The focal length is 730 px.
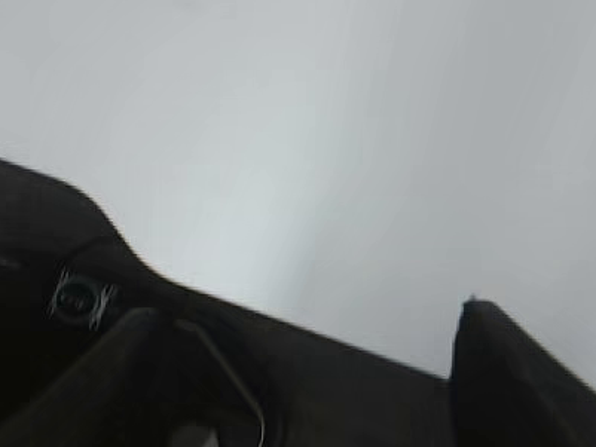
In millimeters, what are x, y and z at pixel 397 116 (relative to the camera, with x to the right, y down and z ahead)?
(44, -47, 320)

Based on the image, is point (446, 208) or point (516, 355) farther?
point (446, 208)

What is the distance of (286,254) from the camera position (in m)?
0.32

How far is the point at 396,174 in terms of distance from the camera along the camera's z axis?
1.042ft

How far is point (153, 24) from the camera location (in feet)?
1.08

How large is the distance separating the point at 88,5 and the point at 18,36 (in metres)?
0.03

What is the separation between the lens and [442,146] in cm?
31.7

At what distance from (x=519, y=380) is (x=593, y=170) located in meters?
0.25

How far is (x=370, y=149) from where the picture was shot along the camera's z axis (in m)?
0.32

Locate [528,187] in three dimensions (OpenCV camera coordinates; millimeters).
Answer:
(100, -16, 314)

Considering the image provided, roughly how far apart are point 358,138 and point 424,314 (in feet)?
0.27

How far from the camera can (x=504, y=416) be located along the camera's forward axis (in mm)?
95

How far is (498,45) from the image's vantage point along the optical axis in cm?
31.9

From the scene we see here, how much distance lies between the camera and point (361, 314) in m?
0.31

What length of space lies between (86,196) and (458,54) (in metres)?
0.18

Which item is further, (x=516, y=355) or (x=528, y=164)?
(x=528, y=164)

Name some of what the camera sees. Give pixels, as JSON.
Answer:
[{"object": "round screw fitting", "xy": [81, 299]}]
